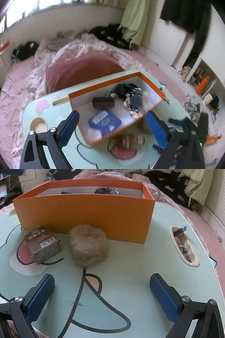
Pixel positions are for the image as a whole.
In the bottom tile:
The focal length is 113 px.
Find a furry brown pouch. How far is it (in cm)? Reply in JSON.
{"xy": [88, 245], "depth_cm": 12.0}
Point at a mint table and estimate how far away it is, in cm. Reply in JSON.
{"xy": [129, 264], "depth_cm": 13.1}
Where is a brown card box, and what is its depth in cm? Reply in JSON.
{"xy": [42, 244], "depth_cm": 13.2}
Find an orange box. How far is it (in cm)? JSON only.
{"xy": [84, 213], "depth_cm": 14.5}
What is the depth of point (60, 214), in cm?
15.4
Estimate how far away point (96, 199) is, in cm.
12.9
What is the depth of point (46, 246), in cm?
12.9
